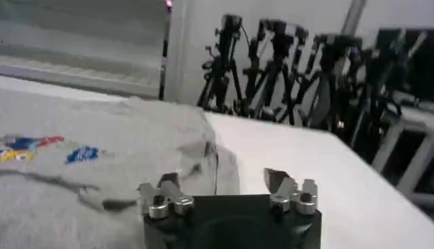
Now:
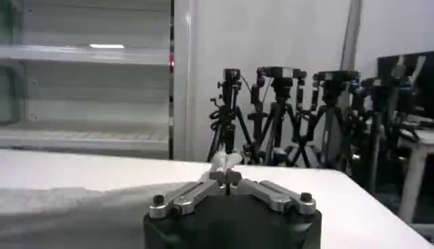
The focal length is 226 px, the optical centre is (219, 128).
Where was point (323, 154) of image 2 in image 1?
[310, 118]
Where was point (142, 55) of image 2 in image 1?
out of view
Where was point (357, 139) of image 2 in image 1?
[342, 109]
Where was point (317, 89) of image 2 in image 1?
[315, 52]
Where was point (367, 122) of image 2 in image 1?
[358, 92]
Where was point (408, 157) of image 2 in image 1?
[386, 131]
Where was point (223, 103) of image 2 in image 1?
[219, 53]
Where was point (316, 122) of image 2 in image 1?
[307, 87]
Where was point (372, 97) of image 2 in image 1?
[366, 68]
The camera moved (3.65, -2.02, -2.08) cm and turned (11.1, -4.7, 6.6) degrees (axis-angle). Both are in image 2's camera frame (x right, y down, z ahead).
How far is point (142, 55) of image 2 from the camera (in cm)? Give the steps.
Same point in image 1: out of view, so can't triangulate
Depth ≈ 94.7 cm
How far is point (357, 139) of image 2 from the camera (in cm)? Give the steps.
Same point in image 1: (342, 109)
Lens distortion: small
Corrected for the turn = (342, 109) rotated by (-11.1, 4.7, -6.6) degrees = (366, 137)
Disparity in x = 366 − 357 = 9 px, too small to triangulate
Depth ≈ 114.8 cm
